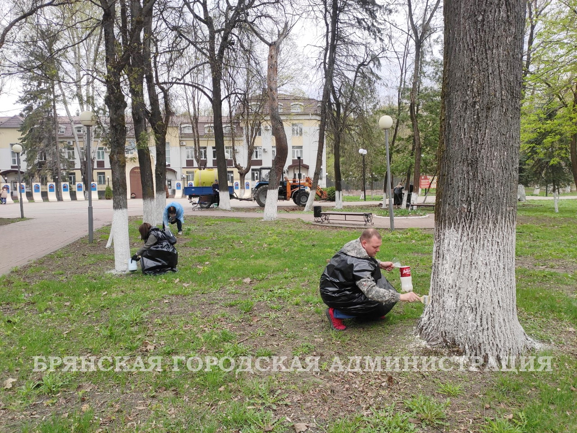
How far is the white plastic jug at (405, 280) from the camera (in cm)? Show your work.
Edge pixels: (404, 265), (407, 292)
Actual size: about 25.9 cm
Size in the image = sqrt((407 - 404)^2 + (292 - 265)^2) = 27 px
Focal length: about 390 px
Depth = focal length * actual size / size in the image = 390 * 25.9 / 27 = 374.1 cm
